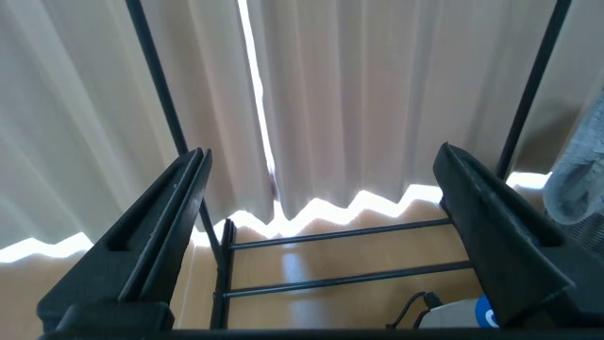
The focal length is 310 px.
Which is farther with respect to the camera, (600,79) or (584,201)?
(600,79)

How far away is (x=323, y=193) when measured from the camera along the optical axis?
1014 mm

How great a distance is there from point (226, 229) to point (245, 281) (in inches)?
8.13

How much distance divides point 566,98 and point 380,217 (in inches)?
25.20

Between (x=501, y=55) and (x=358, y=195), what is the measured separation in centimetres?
56.0

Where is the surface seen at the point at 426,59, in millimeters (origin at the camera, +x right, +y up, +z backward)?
(318, 271, -764)

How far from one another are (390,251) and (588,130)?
551 millimetres

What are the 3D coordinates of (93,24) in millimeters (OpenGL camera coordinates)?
(-436, 306, -655)

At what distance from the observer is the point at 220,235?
1002mm

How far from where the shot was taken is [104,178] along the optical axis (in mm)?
931

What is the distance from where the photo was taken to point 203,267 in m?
0.93

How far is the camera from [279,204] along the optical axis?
102.0cm

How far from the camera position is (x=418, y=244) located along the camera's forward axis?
92.3cm

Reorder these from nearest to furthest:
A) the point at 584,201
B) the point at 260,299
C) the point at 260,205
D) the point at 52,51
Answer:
the point at 584,201 < the point at 52,51 < the point at 260,299 < the point at 260,205

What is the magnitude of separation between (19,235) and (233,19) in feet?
3.40

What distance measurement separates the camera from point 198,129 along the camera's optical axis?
0.84 m

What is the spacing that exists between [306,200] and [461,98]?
54.7cm

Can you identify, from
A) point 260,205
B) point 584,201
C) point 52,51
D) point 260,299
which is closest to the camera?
point 584,201

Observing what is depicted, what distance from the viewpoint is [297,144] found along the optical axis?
2.904 ft

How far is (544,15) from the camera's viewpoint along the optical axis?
28.64 inches

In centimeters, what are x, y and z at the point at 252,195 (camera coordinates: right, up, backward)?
(-14.5, -8.5, -97.7)

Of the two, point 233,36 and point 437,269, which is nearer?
point 233,36
